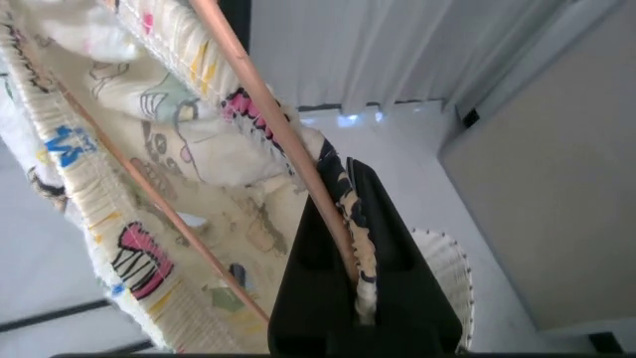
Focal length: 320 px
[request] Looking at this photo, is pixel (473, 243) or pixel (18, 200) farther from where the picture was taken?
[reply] Comparing pixel (473, 243) with pixel (18, 200), the object at greater depth is pixel (473, 243).
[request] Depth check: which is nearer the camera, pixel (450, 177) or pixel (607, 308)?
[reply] Pixel (450, 177) and pixel (607, 308) differ in depth, and the closer of them is pixel (607, 308).
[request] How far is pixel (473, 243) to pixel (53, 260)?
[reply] As the crow flies, pixel (473, 243) to pixel (53, 260) is 147.9 cm.
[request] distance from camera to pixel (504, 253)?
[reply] Pixel (504, 253) lies at roughly 126.9 cm from the camera.
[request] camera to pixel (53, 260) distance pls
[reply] Pixel (53, 260) sits 94.5 cm from the camera.
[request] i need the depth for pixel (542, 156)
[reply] In camera coordinates, pixel (542, 156) has a depth of 107.1 cm.
